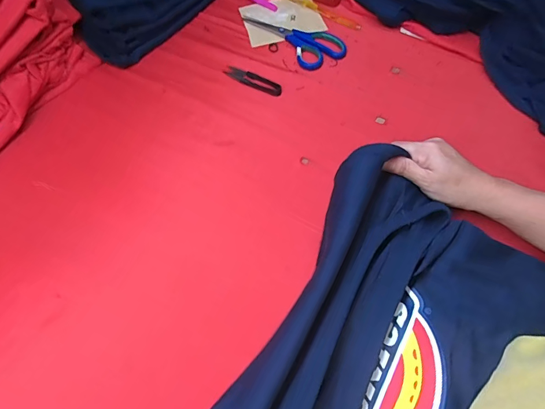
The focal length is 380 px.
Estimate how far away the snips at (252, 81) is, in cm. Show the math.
Edge pixels: (226, 69), (281, 92)
True size across the view ≈ 8.8 cm
Size in pixels = √((281 − 226)² + (92 − 69)²) = 60 px
Depth = focal length × true size / size in pixels = 380 × 8.8 / 60 = 55.7 cm
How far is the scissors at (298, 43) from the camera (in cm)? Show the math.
Edge pixels: (244, 21), (343, 41)
True size across the view ≈ 16.0 cm
Size in pixels = √((343 − 244)² + (41 − 21)²) = 101 px
Depth = focal length × true size / size in pixels = 380 × 16.0 / 101 = 60.2 cm
